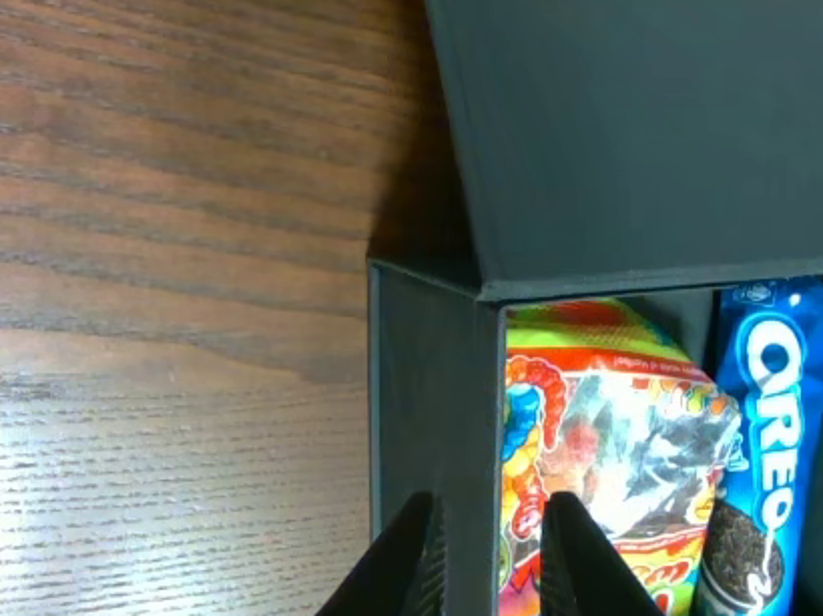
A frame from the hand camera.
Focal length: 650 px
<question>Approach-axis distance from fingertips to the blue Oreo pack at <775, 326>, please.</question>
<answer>The blue Oreo pack at <775, 326> is 15.8 cm ahead.</answer>
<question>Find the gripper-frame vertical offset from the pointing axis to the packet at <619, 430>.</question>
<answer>In the gripper frame, the vertical correction needed to align with the packet at <619, 430> is 7.0 cm down.</answer>
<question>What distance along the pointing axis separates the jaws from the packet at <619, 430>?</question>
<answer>About 11.2 cm along the axis.</answer>
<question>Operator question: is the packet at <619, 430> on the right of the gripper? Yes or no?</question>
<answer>yes</answer>
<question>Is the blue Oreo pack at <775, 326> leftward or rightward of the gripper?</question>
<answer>Right, as far as I can tell.</answer>
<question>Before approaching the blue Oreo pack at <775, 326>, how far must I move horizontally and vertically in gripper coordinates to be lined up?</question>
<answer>To center the blue Oreo pack at <775, 326> on the tool axis, the gripper moves 11.6 cm to the right and 5.4 cm down.</answer>
